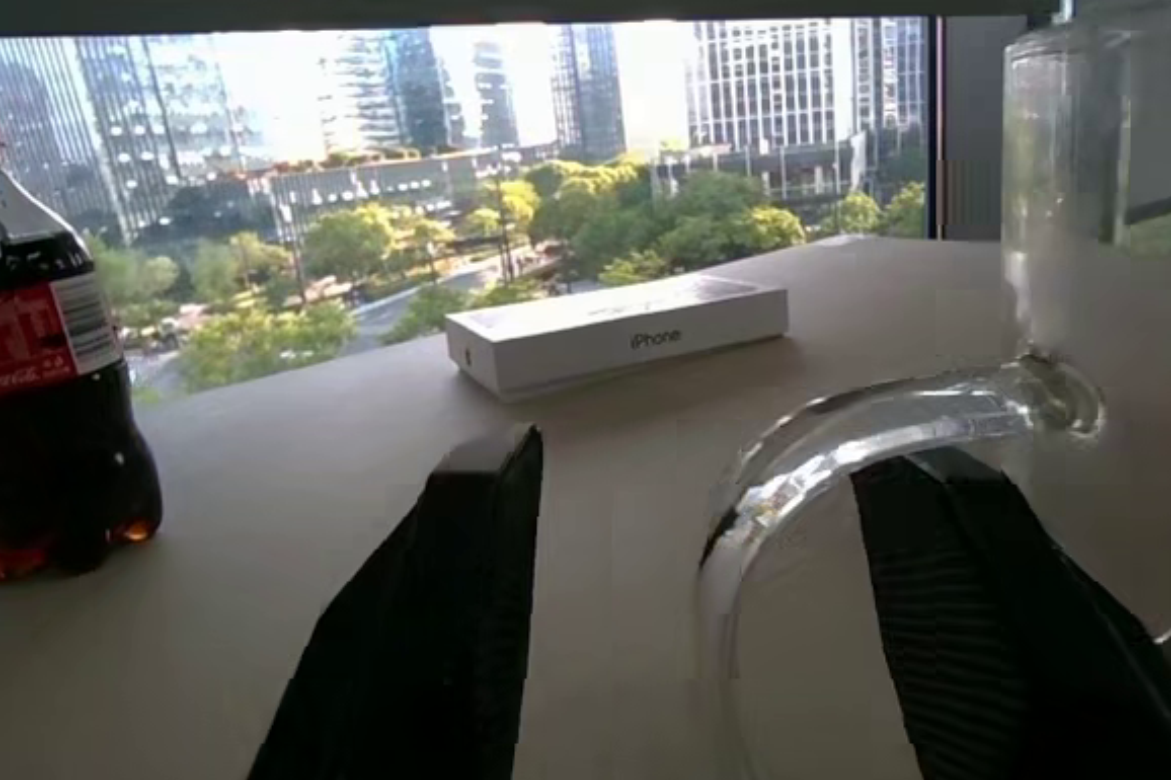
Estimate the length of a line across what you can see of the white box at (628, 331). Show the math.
Physical span ≈ 18.6 cm
Opposite edges: (454, 361), (786, 305)
Apparent span = √((786 − 454)² + (361 − 305)²) = 337 px
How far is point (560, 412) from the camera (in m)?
0.371
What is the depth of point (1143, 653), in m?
0.064
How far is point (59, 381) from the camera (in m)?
0.231
